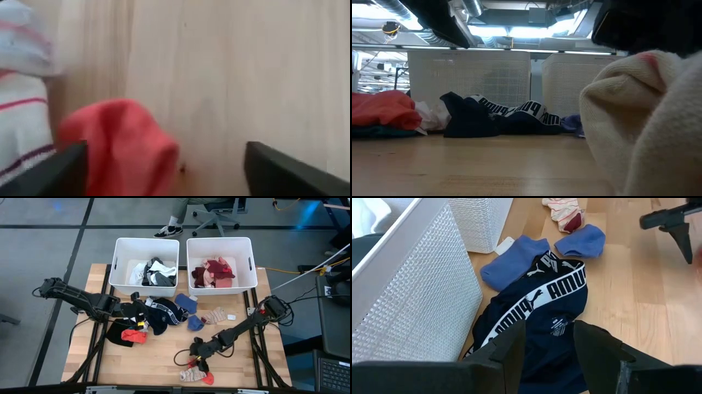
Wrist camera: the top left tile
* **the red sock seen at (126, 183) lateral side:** left
